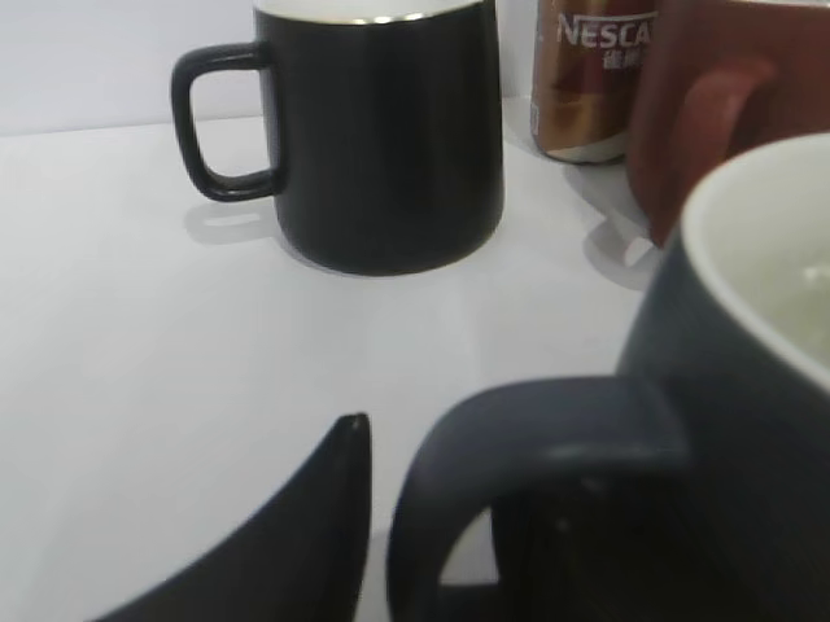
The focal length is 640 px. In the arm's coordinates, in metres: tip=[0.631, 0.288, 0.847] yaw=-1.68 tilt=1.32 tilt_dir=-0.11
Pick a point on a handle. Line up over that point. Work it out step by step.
Handle: pixel (532, 426)
Going straight down, the gripper lands at: (430, 551)
Gap right in the image ≈ 0.013 m
Gap up in the image ≈ -0.020 m, ignoring height (the point only appears above the landing spot because of the viewpoint)
Image right, in the arm's axes = (cos(yaw), sin(yaw)) = (cos(-1.68), sin(-1.68)) = (-0.109, -0.994)
Image up, in the arm's axes = (-sin(yaw), cos(yaw)) = (0.994, -0.109)
Move = gap right × image right + gap up × image up = 0.013 × (-0.109, -0.994) + (-0.020) × (0.994, -0.109) = (-0.021, -0.011) m
New position = tip + move = (0.631, 0.288) + (-0.021, -0.011) = (0.610, 0.277) m
Distance to move = √((-0.021)² + (-0.011)²) = 0.024 m
Lined up before moving (within 0.02 m)? 0.024 ≥ 0.02, so no
